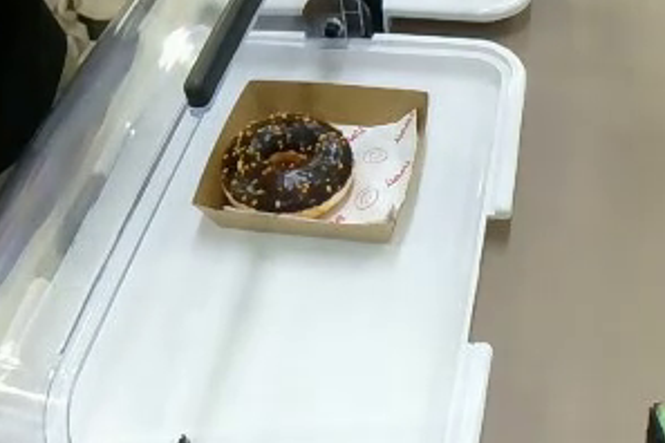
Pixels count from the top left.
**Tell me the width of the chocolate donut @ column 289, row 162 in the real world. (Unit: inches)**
3.6 inches

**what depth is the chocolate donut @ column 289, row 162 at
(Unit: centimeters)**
56.2 centimeters

